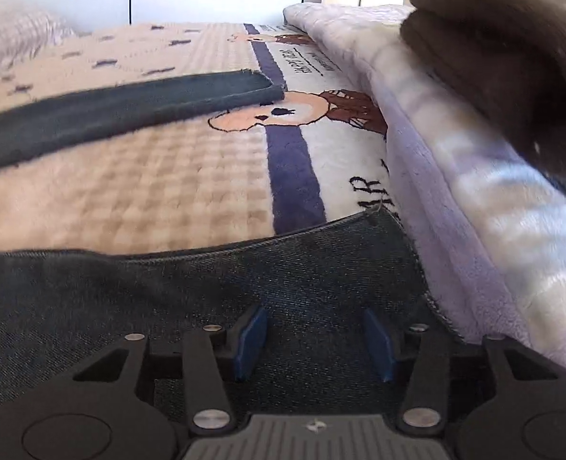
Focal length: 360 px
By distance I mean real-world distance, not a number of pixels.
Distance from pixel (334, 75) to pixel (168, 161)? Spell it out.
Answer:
Fourteen inches.
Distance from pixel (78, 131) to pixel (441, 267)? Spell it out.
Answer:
Thirteen inches.
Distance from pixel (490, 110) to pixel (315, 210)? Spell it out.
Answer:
Five inches.
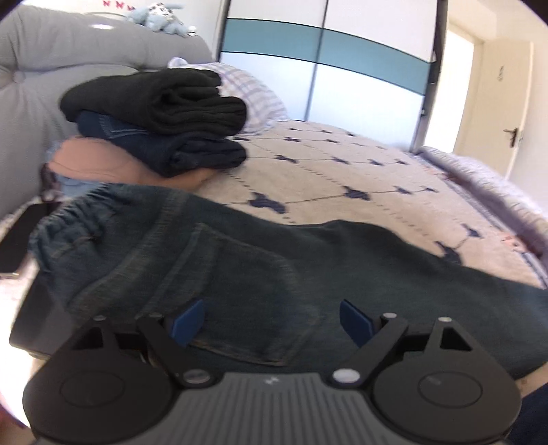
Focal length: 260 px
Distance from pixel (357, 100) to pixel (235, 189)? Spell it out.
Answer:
Sixty-eight inches.
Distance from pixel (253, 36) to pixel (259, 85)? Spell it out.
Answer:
Forty-three inches.
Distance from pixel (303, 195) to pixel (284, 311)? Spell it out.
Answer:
Eleven inches.
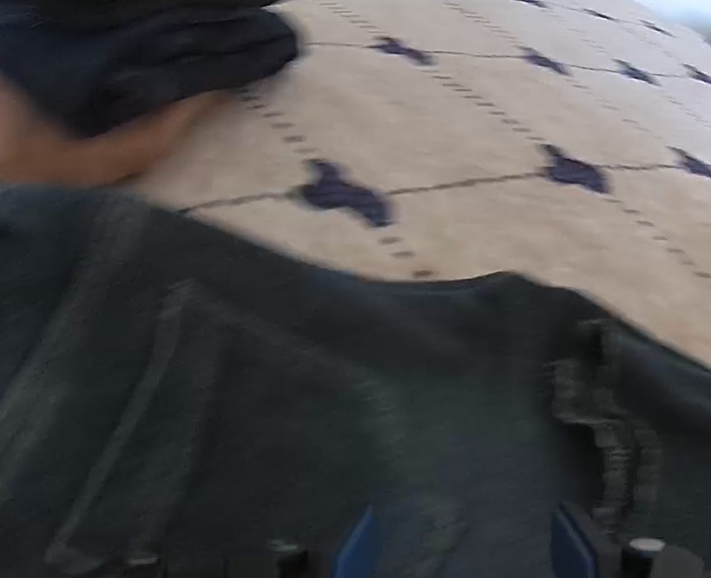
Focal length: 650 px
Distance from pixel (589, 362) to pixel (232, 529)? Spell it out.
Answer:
Seven inches.
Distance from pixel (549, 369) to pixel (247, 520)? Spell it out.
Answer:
Six inches.
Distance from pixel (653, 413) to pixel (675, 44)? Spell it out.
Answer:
Fifty-five inches.
